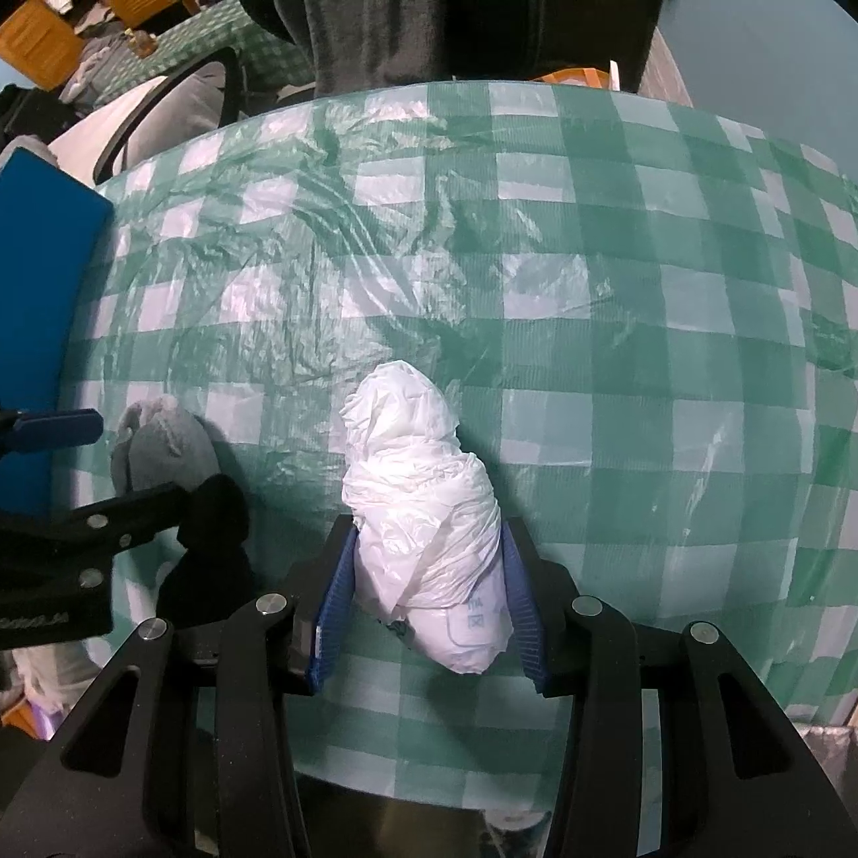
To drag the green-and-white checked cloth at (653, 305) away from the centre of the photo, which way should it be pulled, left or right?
Right
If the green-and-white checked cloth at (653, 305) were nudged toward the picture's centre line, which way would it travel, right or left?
Left
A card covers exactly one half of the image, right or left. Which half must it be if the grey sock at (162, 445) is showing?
Right
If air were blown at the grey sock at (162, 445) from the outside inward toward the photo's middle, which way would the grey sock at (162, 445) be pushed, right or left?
Right
